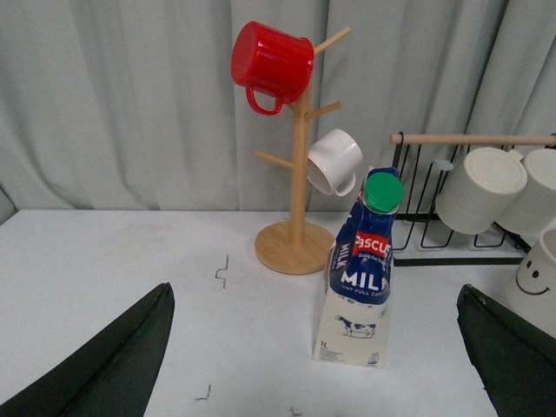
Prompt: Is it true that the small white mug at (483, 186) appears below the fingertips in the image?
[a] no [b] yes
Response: a

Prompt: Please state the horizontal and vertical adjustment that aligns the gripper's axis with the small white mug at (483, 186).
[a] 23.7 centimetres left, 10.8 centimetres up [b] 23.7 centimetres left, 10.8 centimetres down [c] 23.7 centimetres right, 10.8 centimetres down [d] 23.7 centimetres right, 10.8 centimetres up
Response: c

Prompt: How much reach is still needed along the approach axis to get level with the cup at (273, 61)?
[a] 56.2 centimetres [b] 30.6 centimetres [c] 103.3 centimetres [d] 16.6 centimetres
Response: b

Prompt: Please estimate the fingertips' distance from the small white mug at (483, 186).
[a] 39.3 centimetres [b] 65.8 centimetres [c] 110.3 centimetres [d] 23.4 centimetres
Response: a

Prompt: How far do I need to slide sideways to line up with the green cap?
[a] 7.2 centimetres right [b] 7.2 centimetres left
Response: a

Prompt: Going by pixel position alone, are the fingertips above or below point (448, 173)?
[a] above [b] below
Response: b

